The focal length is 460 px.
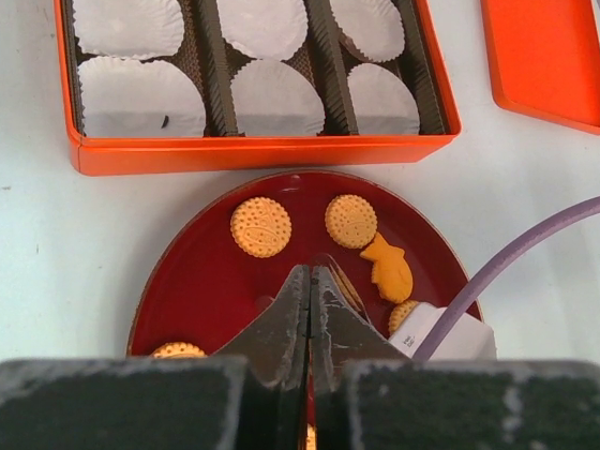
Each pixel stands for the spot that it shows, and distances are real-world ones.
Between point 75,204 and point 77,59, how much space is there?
10.3 cm

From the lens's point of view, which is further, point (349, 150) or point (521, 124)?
point (521, 124)

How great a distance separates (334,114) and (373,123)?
61 millimetres

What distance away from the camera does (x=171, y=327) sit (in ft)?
1.07

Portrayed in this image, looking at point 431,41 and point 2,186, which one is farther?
point 431,41

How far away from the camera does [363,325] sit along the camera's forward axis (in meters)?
0.10

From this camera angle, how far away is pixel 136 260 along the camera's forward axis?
0.33 metres

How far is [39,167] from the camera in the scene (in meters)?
0.32

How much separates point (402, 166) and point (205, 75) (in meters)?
0.20

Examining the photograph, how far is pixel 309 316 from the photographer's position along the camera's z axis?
0.10 meters

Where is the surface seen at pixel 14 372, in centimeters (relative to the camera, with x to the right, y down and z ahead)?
(-2.1, 1.1, 3.5)

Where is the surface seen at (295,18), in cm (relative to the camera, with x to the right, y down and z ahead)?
(-0.4, -18.7, 41.5)

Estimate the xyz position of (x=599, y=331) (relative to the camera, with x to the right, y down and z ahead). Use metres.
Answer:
(0.339, 0.121, 0.506)

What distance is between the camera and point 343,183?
395mm

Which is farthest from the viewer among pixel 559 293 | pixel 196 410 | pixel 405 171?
pixel 559 293

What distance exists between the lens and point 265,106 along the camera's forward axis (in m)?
0.39

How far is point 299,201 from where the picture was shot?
1.275 feet

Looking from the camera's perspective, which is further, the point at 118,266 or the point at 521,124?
the point at 521,124

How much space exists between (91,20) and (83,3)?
15mm

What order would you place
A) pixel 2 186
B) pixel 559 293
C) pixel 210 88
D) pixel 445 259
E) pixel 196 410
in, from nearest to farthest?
pixel 196 410 → pixel 2 186 → pixel 210 88 → pixel 445 259 → pixel 559 293

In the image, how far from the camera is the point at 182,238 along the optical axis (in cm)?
32.8

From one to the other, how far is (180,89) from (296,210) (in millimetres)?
133

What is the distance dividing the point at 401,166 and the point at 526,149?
18.7 cm
